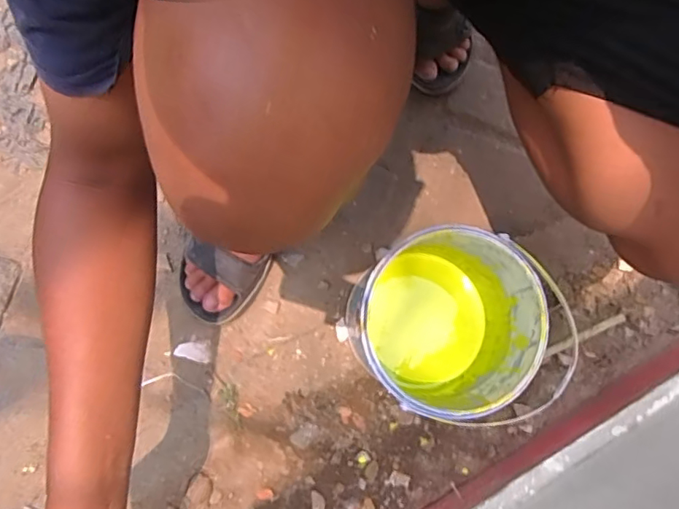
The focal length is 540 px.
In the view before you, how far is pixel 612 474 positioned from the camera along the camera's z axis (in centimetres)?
52.2

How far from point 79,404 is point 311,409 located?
0.328m

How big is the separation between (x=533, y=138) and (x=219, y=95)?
37.6cm

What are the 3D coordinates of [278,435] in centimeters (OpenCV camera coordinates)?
(-7.6, 22.6, 67.1)

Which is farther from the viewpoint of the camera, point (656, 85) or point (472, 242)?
point (472, 242)

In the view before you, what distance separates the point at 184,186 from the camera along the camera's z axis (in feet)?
0.770

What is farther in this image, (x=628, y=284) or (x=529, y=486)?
(x=628, y=284)

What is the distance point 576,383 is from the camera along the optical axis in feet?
2.222

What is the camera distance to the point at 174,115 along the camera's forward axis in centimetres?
21.7

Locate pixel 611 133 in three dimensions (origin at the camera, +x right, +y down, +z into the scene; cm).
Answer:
(21.2, -9.4, 41.7)

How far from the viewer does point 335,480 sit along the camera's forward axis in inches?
25.87

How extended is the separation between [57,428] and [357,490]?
0.382m

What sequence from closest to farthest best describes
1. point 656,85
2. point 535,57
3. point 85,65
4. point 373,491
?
point 85,65 → point 656,85 → point 535,57 → point 373,491

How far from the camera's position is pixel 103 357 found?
408 mm

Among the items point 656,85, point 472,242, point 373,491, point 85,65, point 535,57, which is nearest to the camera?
point 85,65

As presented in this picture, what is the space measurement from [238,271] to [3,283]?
12.33 inches

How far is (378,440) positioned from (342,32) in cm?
55.2

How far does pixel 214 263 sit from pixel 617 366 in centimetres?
52.7

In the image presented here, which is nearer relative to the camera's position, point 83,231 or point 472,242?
point 83,231

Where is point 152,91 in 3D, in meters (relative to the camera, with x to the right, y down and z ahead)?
(-0.077, -0.067, 0.222)

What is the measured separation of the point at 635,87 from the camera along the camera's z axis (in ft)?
1.305

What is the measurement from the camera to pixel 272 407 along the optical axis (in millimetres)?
673

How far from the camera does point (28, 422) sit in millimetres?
680
